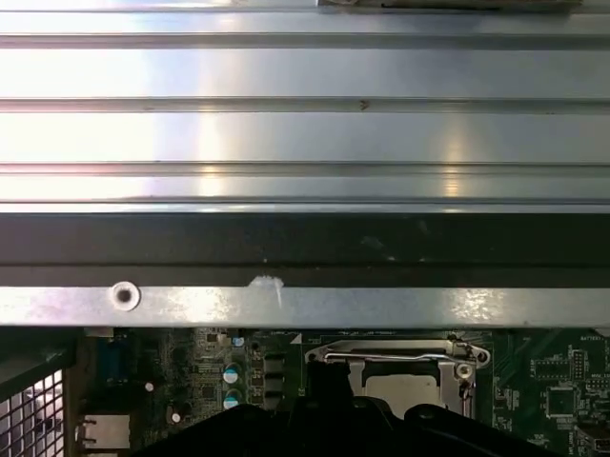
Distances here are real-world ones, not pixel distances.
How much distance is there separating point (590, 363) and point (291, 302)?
23.0cm

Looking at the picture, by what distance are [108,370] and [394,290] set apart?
0.640ft

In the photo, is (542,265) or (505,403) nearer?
(542,265)

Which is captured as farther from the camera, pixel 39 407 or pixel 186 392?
pixel 186 392

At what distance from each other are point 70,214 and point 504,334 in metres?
0.220

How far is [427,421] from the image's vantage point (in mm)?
107

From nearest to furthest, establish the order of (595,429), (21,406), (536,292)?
(536,292), (21,406), (595,429)

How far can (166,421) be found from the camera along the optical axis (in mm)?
210

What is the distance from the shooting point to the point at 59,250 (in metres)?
0.060

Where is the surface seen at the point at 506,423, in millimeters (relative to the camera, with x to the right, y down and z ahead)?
(114, 107, 210)

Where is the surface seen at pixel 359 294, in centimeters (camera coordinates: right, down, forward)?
(0.9, 1.0, 6.0)

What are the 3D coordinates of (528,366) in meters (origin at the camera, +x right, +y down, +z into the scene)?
(0.127, 0.075, 0.210)

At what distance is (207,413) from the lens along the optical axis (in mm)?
211

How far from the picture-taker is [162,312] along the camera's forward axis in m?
0.061

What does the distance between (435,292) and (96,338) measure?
193 mm

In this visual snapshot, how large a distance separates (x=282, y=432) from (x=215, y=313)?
2.29 inches

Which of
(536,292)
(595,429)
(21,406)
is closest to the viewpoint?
(536,292)

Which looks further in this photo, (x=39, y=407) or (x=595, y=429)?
(x=595, y=429)

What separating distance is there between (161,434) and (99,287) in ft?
0.619

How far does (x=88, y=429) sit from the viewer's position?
0.595ft

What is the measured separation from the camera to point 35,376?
156 millimetres

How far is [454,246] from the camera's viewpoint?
60 millimetres

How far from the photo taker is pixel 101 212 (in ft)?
0.199
